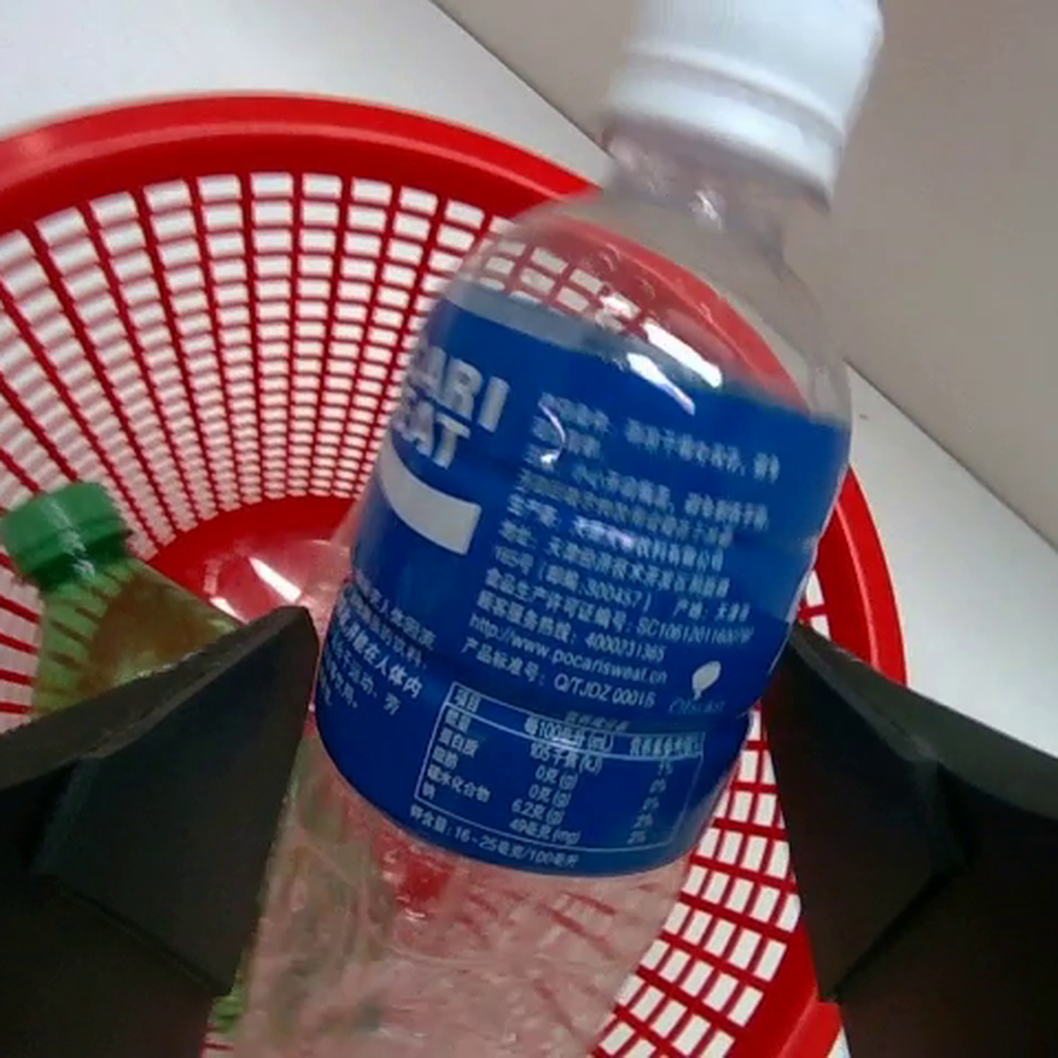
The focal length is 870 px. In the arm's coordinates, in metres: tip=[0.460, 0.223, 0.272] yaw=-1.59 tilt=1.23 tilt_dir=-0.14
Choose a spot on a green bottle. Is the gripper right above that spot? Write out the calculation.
Green bottle: pixel (87, 574)
Going straight down, the gripper lands at: (532, 638)
Error right in the picture ≈ -0.093 m
Error up in the picture ≈ 0.031 m
Picture right, in the arm's axes = (cos(yaw), sin(yaw)) = (cos(-1.59), sin(-1.59)) = (-0.019, -1.000)
Picture up, in the arm's axes = (-sin(yaw), cos(yaw)) = (1.000, -0.019)
Move = error right × picture right + error up × picture up = -0.093 × (-0.019, -1.000) + 0.031 × (1.000, -0.019) = (0.033, 0.092) m
New position = tip + move = (0.460, 0.223) + (0.033, 0.092) = (0.493, 0.315) m
Length of the move = √(0.033² + 0.092²) = 0.098 m
Lined up (within 0.02 m)? 0.098 ≥ 0.02, so no
